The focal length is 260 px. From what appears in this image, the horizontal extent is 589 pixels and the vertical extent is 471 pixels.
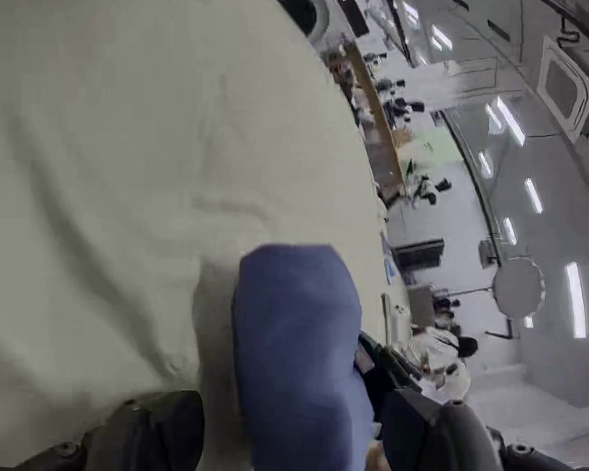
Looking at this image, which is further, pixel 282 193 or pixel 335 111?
pixel 335 111

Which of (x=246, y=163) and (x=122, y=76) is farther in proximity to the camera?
(x=246, y=163)

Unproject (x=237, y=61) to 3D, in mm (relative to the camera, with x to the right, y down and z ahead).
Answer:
(-56, -181, 228)

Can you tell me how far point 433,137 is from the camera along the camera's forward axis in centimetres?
487.1

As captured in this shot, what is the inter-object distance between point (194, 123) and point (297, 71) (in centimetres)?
38.3

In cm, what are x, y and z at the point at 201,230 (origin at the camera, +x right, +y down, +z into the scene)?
(-5.0, -0.4, 13.6)

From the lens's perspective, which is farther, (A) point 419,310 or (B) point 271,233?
(A) point 419,310

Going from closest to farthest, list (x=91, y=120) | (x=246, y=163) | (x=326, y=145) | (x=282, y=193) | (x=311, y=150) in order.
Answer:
1. (x=91, y=120)
2. (x=246, y=163)
3. (x=282, y=193)
4. (x=311, y=150)
5. (x=326, y=145)

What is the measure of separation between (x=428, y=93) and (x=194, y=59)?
733.2cm

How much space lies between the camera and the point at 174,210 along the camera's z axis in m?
0.121

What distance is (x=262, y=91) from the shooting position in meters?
0.263

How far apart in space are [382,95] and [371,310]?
543.4cm

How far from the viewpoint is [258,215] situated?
7.58 inches

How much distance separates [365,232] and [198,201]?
0.523 m

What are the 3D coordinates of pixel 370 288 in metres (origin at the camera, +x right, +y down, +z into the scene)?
(0.163, 0.109, 0.526)

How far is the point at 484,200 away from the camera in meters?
7.261

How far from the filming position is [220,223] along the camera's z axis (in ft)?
0.498

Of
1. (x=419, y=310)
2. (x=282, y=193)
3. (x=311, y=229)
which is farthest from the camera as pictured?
(x=419, y=310)

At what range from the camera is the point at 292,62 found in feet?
1.404

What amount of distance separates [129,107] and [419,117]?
297.92 inches

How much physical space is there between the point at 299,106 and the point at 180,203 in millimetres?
311

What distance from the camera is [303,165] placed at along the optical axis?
315mm

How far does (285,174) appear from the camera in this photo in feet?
0.842
